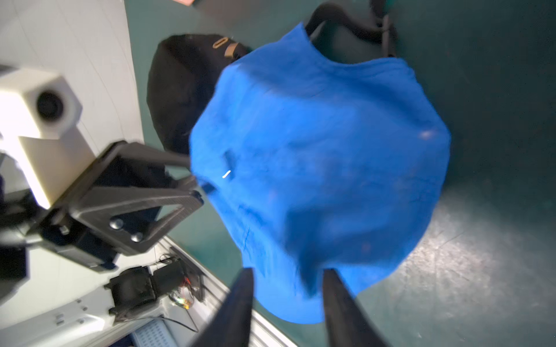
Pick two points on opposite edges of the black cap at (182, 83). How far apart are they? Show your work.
True size ~ 14.5 cm
Edge pixels: (155, 128), (213, 34)
Apparent size = sqrt((213 - 155)**2 + (128 - 34)**2) = 110 px
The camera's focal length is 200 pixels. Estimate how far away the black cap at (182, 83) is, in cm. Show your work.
Distance = focal length * true size / apparent size = 200 * 14.5 / 110 = 26.4 cm
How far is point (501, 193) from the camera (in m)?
0.117
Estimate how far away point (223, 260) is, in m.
0.356
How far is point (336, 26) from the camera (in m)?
0.174
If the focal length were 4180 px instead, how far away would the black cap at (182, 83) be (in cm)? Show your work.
Distance = focal length * true size / apparent size = 4180 * 14.5 / 110 = 551.0 cm
